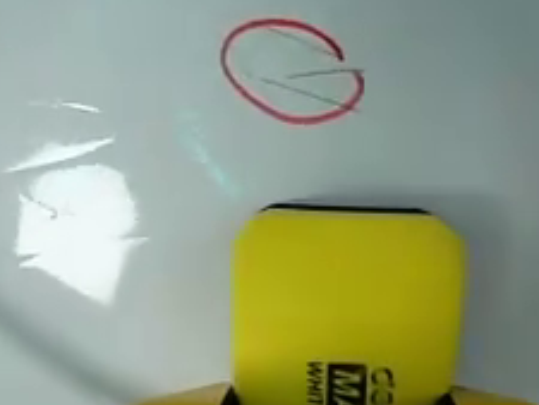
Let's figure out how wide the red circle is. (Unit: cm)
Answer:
3.5cm
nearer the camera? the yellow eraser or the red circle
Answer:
The yellow eraser
